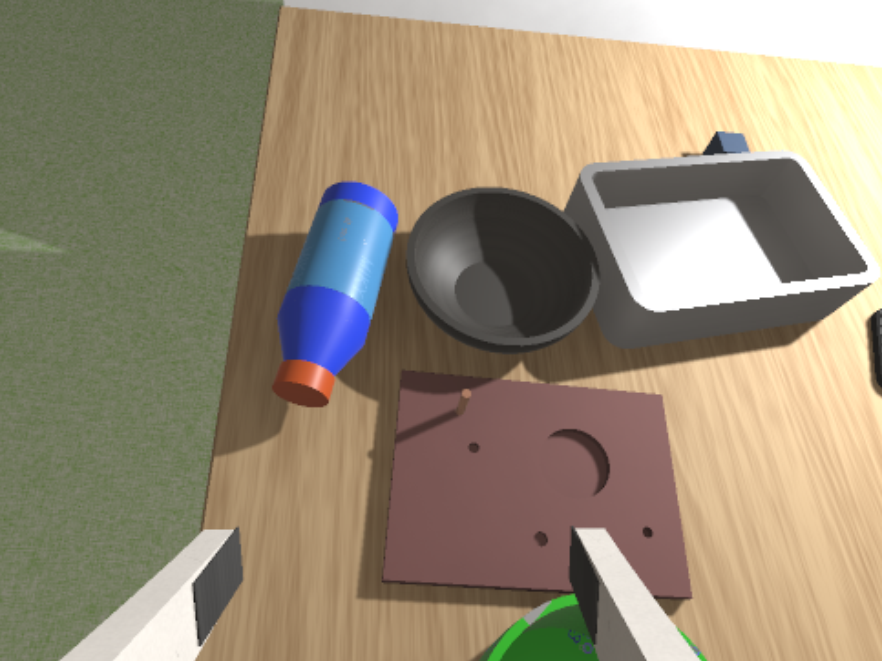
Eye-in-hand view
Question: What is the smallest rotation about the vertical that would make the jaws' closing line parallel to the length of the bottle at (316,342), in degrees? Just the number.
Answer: 80

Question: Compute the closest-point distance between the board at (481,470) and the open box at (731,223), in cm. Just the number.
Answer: 3

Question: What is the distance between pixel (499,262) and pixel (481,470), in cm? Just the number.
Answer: 15

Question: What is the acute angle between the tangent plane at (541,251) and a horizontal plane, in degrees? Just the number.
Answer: 40

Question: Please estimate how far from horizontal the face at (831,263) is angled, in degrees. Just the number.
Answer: 90

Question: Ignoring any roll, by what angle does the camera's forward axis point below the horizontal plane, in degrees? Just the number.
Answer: 58

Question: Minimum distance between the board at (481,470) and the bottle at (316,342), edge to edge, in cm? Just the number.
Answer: 3

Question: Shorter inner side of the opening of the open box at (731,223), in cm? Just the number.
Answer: 10

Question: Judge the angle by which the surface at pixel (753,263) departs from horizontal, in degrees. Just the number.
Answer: 0

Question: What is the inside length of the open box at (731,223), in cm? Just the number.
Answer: 17

